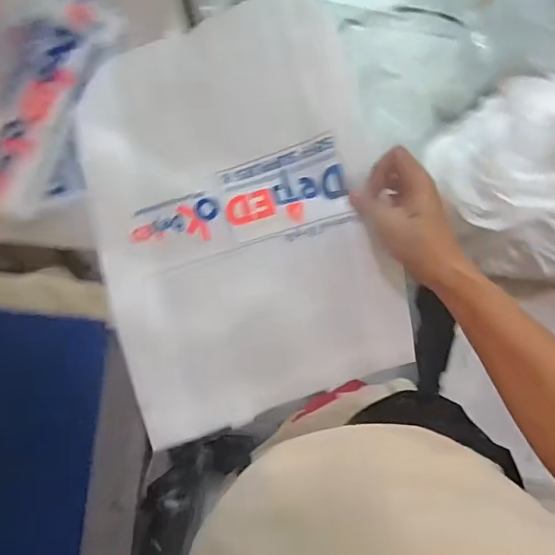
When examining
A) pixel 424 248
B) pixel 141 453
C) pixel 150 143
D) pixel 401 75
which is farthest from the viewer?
pixel 401 75

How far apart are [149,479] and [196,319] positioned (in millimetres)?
172

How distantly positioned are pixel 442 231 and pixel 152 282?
286mm

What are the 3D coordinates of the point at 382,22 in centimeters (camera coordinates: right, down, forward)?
(30.4, -73.2, 145.1)

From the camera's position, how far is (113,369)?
0.493m

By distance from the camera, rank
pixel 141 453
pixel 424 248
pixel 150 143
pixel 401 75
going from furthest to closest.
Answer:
1. pixel 401 75
2. pixel 150 143
3. pixel 141 453
4. pixel 424 248

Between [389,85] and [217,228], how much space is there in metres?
1.061

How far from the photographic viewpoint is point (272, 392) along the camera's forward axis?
1.693 feet

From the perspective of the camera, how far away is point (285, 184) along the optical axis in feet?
1.669

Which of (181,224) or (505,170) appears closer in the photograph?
(181,224)

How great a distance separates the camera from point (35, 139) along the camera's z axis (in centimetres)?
61.9

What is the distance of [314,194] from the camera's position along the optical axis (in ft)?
1.657

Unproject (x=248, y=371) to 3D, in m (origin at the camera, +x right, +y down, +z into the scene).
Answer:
(-0.031, 0.102, 0.514)

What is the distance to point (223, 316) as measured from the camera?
0.506m

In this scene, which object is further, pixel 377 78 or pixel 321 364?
pixel 377 78

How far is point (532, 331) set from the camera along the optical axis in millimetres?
395

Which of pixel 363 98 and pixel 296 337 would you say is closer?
pixel 296 337

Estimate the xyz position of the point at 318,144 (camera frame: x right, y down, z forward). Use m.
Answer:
(0.042, -0.135, 0.507)

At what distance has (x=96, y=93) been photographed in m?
0.544

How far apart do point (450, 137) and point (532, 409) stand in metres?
0.593

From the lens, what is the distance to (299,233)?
0.489 metres

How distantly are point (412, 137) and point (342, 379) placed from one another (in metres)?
1.096

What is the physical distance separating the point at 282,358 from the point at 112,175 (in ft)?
0.868
